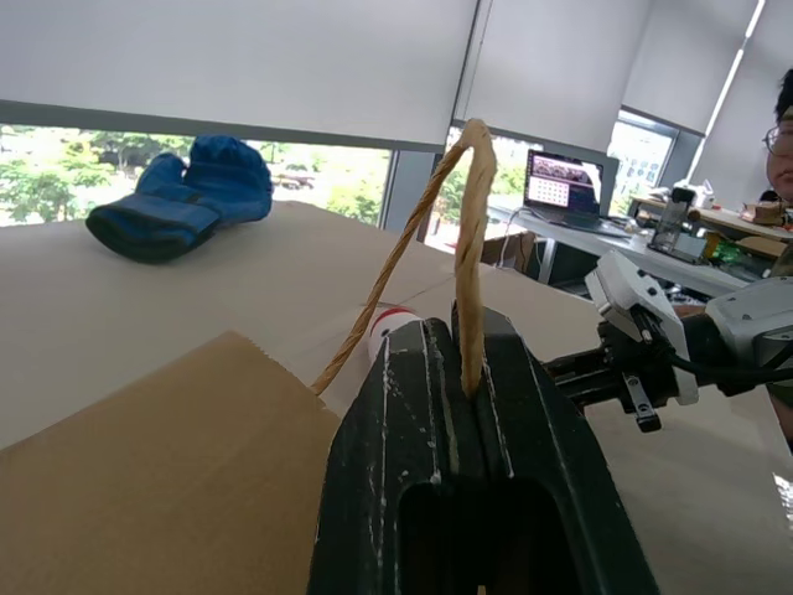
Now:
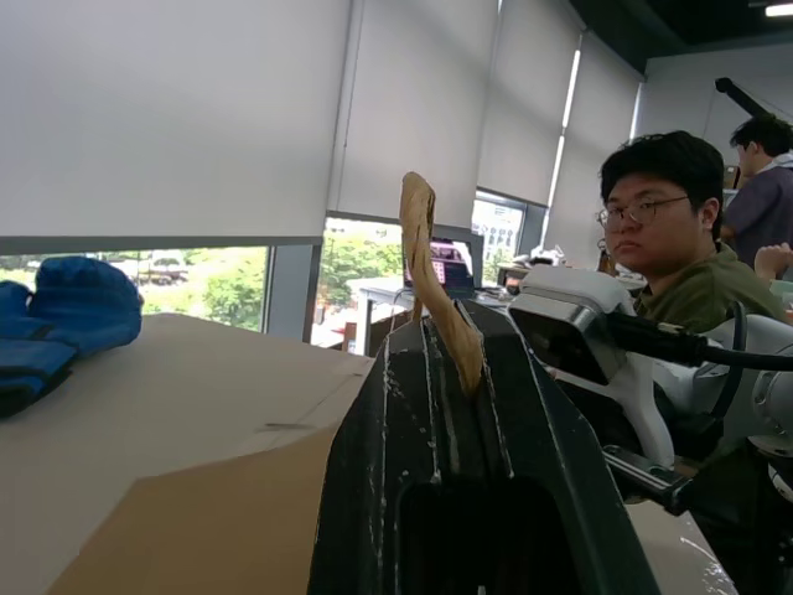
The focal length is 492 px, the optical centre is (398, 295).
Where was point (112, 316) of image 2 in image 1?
[248, 193]
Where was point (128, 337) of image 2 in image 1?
[260, 213]
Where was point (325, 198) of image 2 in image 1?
[452, 105]
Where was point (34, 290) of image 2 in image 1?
[188, 164]
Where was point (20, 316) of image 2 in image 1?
[177, 184]
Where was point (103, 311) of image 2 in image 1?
[241, 188]
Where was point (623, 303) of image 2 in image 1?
moved
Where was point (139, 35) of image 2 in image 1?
out of view
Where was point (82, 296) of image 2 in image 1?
[225, 172]
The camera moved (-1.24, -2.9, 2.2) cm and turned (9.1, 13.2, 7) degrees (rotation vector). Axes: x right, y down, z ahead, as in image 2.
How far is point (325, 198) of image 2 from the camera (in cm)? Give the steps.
Match in image 1: (452, 105)
Lens distortion: small
Without the rotation = (452, 105) rotated by (-9.1, -13.2, -7) degrees = (320, 191)
Parallax in y = 191 - 198 = -7 px, too small to triangulate
Depth ≈ 143.2 cm
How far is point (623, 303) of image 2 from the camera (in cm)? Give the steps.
Match in image 1: it moved, so can't triangulate
Depth ≈ 19.6 cm
